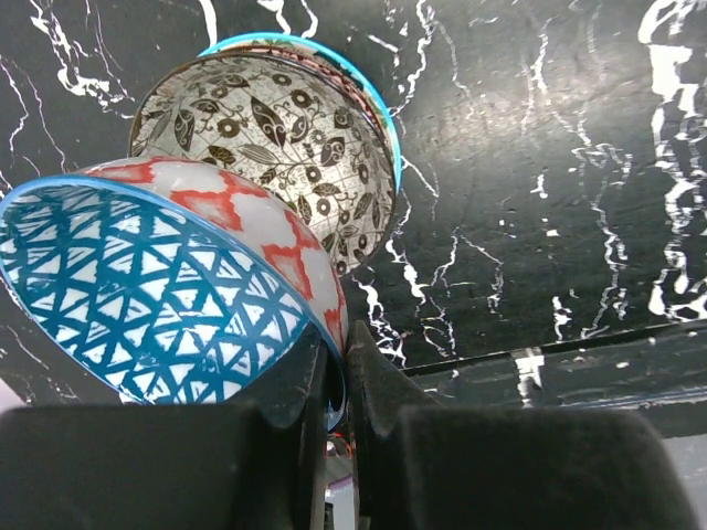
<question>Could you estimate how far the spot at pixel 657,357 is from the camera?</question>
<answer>about 0.330 m</answer>
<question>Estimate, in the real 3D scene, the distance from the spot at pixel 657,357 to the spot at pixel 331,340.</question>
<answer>about 0.332 m</answer>
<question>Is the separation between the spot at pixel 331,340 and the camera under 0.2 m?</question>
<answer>yep</answer>
